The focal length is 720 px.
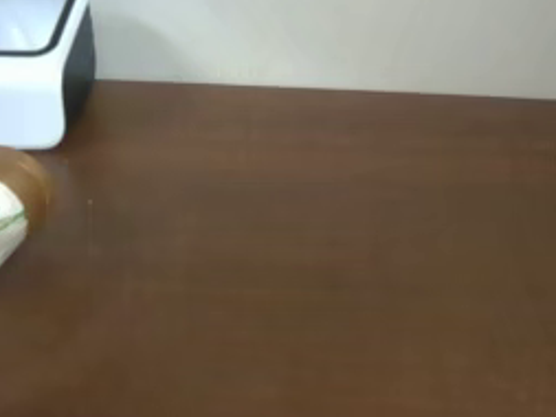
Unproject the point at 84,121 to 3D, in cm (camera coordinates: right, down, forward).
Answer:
(-15.1, -6.9, 57.5)

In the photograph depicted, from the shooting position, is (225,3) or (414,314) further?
(225,3)

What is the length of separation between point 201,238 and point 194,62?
246 millimetres

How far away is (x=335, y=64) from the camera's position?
61.6 cm

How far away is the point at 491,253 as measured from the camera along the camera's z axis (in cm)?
41.5

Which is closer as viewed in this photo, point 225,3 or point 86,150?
point 86,150

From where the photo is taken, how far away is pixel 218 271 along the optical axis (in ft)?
1.332

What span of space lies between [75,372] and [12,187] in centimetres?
10.6

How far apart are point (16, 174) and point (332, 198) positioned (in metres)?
0.192

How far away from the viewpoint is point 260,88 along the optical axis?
2.052 feet

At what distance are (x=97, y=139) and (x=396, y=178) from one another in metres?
0.227

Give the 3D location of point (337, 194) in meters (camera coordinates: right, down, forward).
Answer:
(0.041, -0.010, 0.475)

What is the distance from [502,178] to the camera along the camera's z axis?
0.490 m

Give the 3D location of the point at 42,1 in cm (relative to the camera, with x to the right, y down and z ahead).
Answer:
(-17.8, -15.9, 55.5)

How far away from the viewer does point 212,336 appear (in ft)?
1.182

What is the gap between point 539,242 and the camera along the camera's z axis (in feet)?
1.388

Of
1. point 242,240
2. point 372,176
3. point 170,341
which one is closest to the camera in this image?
point 170,341

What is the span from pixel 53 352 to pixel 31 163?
0.355ft

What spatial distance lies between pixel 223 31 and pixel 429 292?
12.90 inches

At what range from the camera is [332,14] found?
592 millimetres

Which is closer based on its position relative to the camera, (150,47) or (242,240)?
(242,240)

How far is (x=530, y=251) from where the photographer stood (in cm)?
41.7

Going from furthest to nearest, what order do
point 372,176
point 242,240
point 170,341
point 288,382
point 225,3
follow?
1. point 225,3
2. point 372,176
3. point 242,240
4. point 170,341
5. point 288,382
